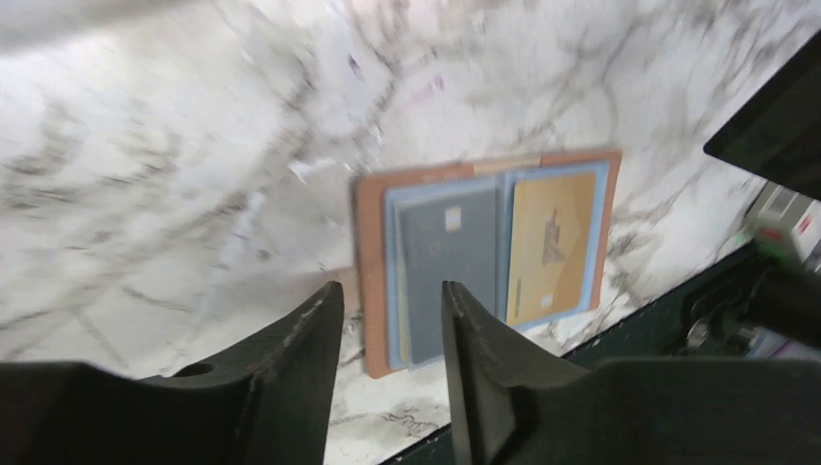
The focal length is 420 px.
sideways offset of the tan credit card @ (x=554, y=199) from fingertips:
0.09 m right
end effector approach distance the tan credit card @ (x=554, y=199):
0.09 m
